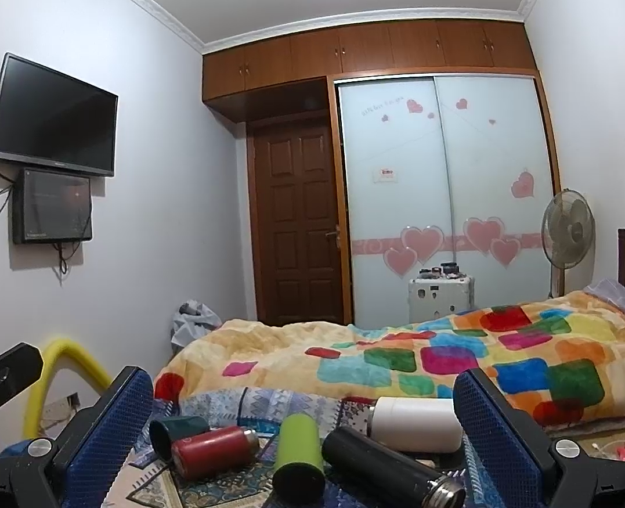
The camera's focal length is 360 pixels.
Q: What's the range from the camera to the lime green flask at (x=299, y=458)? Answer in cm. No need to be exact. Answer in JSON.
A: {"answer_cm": 38}
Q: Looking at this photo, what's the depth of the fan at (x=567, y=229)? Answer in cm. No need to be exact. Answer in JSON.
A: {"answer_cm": 154}
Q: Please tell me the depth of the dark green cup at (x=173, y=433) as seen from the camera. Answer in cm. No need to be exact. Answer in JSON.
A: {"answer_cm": 45}
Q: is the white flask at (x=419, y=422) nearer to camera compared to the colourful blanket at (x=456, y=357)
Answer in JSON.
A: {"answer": true}
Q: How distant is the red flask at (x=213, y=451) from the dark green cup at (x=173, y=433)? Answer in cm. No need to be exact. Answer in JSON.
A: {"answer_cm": 7}
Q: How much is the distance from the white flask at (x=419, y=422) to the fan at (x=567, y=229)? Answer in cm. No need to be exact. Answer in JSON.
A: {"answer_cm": 167}
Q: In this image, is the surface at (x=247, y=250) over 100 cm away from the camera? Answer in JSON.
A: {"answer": true}
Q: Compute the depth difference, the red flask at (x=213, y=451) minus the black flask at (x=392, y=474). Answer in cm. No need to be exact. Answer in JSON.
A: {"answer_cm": 9}
